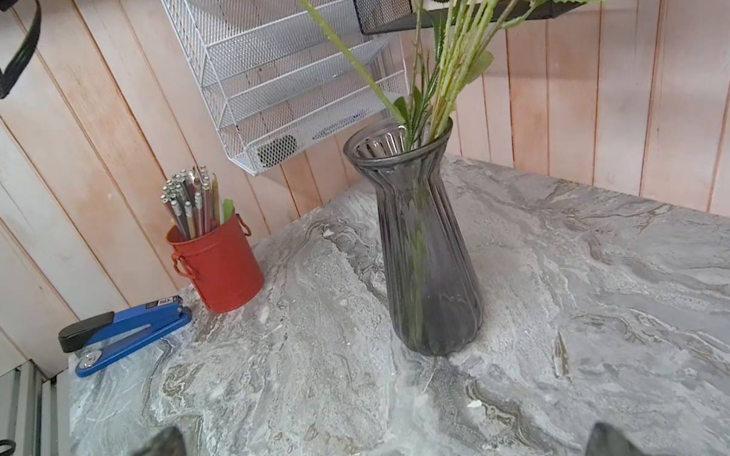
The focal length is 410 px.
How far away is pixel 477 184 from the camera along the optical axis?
692 mm

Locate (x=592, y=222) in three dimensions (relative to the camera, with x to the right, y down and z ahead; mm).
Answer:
(305, -7, 524)

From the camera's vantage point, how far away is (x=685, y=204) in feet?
1.63

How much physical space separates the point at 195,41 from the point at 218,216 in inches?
10.07

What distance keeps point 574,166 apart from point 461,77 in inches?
14.30

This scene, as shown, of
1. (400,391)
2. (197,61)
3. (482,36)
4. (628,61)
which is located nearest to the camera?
(482,36)

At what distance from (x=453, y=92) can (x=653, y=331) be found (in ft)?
0.93

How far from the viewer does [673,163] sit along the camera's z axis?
1.607 ft

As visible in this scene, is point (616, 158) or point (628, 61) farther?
point (616, 158)

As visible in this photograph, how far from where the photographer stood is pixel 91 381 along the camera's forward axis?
0.56 metres

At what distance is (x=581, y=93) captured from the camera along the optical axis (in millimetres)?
558

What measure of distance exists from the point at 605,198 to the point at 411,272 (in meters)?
0.35

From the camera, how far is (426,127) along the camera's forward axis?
35.8cm

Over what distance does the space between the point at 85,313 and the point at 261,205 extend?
31.4cm

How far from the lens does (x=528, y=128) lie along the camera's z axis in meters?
0.66

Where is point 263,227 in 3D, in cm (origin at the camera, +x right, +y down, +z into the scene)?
(-19.4, -0.2, 79.9)

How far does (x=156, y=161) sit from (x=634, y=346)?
0.69 m

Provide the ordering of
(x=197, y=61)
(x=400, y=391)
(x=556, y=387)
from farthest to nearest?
1. (x=197, y=61)
2. (x=400, y=391)
3. (x=556, y=387)

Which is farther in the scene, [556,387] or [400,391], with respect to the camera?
[400,391]

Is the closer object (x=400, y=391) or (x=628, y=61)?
(x=400, y=391)

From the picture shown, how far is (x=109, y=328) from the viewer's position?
56.5cm

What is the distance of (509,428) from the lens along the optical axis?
0.34 m

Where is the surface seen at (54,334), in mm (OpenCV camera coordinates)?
(-469, 151, 654)
